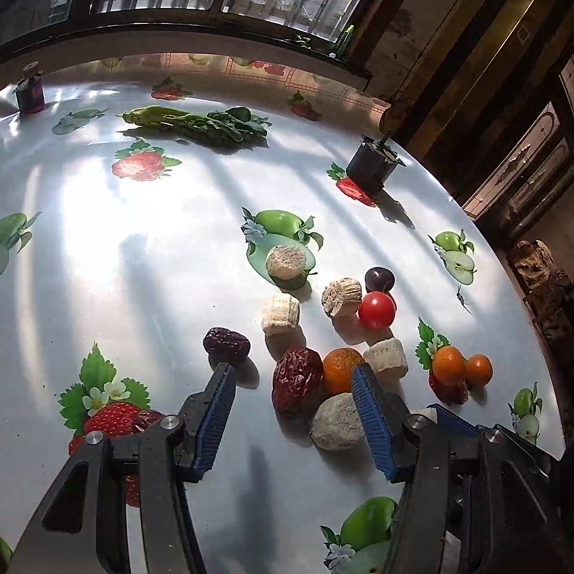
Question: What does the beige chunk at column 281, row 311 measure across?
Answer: 0.022 m

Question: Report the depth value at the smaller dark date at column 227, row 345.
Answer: 0.143 m

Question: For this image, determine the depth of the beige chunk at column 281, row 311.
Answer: 0.161 m

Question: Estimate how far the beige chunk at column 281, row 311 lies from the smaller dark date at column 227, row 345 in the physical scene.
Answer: 0.038 m

